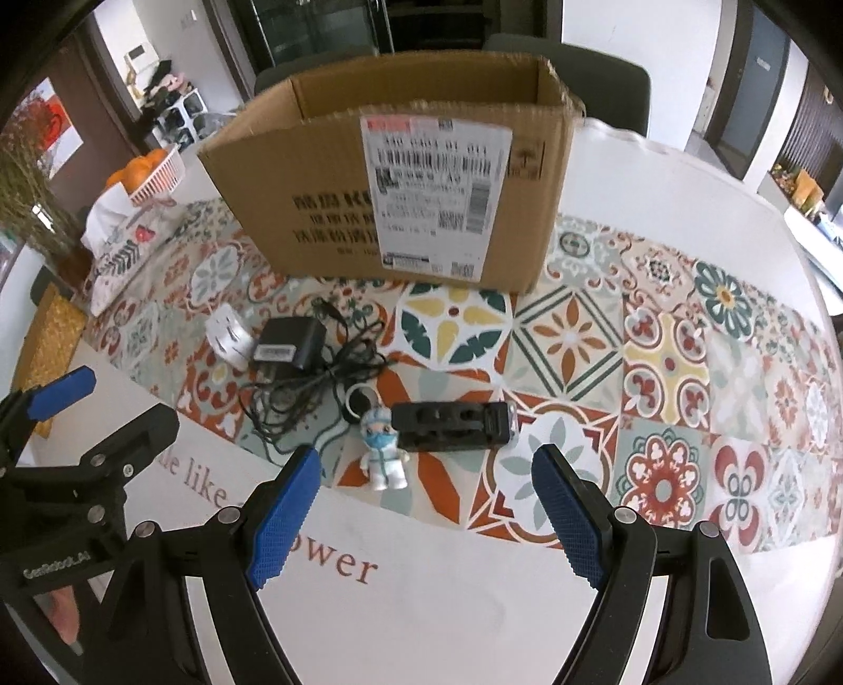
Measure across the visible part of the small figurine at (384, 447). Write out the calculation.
True size ≈ 5.2 cm
Endpoints: (384, 406), (384, 489)
Size in the image = 489 − 406 = 83 px
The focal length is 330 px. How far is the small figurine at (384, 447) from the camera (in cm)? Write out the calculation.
Distance from the camera = focal length × true size / size in the image = 330 × 5.2 / 83 = 20.7 cm
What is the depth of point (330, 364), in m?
0.213
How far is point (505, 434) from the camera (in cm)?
18.5
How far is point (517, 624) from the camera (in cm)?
15.2
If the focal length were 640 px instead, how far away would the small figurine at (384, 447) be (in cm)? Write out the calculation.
Distance from the camera = focal length × true size / size in the image = 640 × 5.2 / 83 = 40.1 cm
